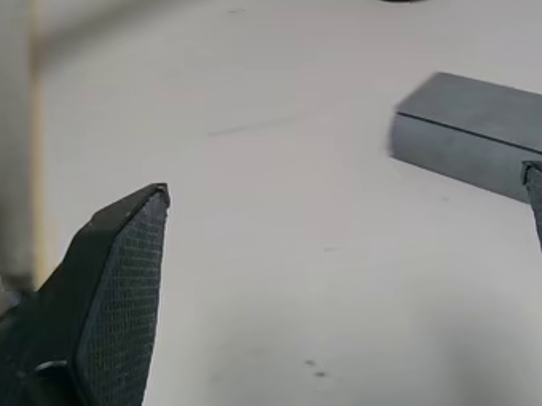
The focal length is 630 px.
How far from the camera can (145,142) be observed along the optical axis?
14.34 inches

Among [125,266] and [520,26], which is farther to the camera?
[520,26]

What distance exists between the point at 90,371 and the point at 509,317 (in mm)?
182

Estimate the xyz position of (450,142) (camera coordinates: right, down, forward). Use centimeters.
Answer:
(8.5, -2.9, 29.4)

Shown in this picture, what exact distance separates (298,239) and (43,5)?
0.450m

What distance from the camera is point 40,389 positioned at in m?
0.082

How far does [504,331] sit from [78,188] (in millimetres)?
223

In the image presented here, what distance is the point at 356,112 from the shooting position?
35.9 cm

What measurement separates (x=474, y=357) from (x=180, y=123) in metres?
0.226

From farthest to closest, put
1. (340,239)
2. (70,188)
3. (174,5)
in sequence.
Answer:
(174,5) → (70,188) → (340,239)

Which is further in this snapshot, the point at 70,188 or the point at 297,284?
the point at 70,188

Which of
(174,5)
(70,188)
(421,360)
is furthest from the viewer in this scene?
(174,5)

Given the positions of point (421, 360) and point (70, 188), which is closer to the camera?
point (421, 360)

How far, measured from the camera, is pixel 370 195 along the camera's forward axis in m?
0.297

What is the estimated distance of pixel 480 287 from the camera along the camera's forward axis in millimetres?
241

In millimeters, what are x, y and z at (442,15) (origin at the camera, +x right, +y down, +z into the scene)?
(128, -140, 454)

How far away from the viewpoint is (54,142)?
38.0 centimetres

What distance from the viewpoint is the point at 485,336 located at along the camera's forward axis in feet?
0.731

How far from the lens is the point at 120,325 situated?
10.0cm

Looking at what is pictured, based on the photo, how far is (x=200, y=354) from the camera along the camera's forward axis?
236 millimetres

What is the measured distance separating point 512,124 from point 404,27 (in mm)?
186

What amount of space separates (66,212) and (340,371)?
0.169 m

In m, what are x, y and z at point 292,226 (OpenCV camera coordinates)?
(0.010, 0.010, 0.286)
